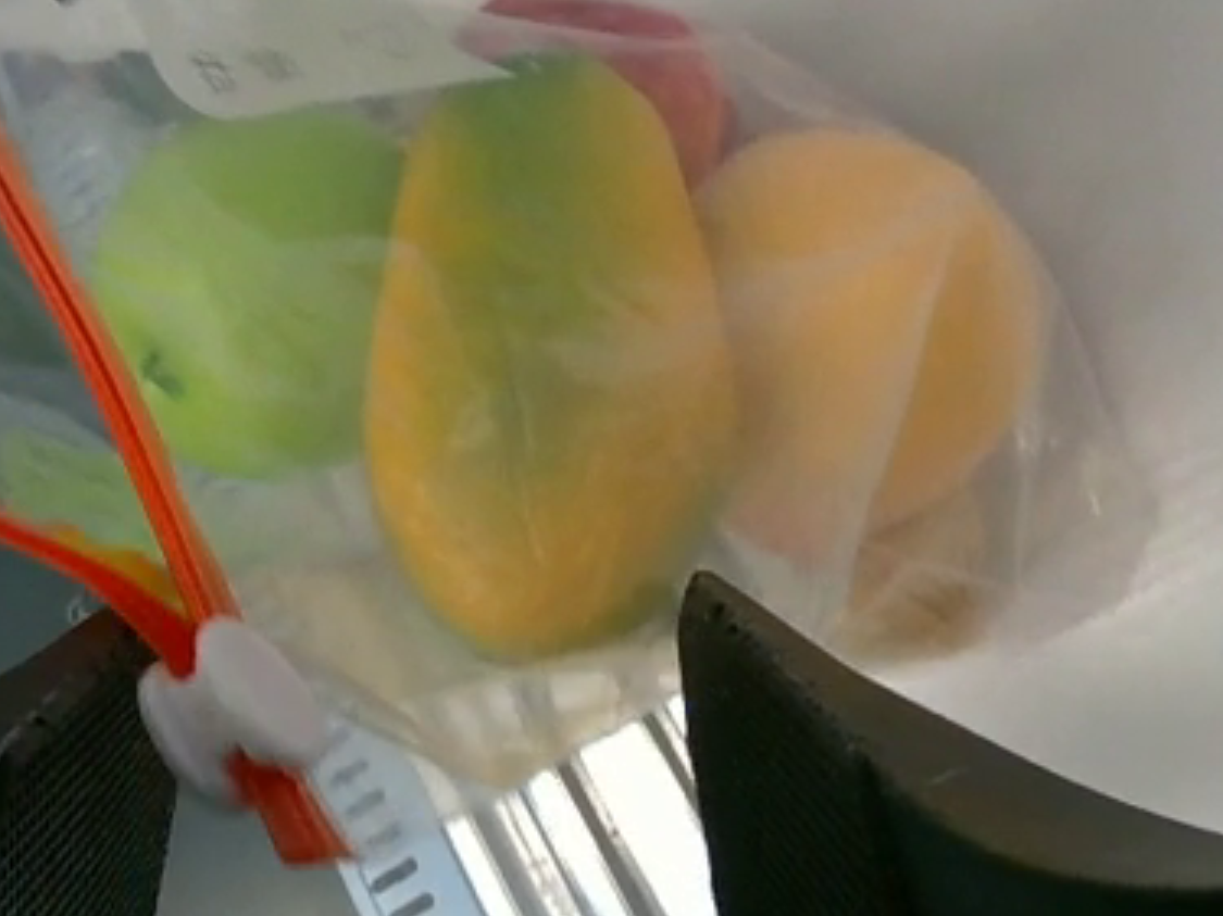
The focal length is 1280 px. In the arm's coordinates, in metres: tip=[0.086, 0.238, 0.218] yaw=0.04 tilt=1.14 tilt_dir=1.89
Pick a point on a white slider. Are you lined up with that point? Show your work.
White slider: at (216, 705)
Where the gripper would land if lowered straight down: (855, 647)
Error right in the image: about 0.000 m
Error up in the image: about -0.011 m
Image right, in the arm's axes = (cos(yaw), sin(yaw)) = (cos(0.04), sin(0.04)) = (0.999, 0.040)
Image up, in the arm's axes = (-sin(yaw), cos(yaw)) = (-0.040, 0.999)
Move = error right * image right + error up * image up = 0.000 * (0.999, 0.040) + (-0.011) * (-0.040, 0.999) = (0.000, -0.011) m
Target = tip + move = (0.086, 0.238) + (0.000, -0.011) = (0.086, 0.227) m
Distance to move = sqrt(0.000^2 + (-0.011)^2) = 0.011 m
Lined up (within 0.02 m)? 0.011 < 0.02, so yes
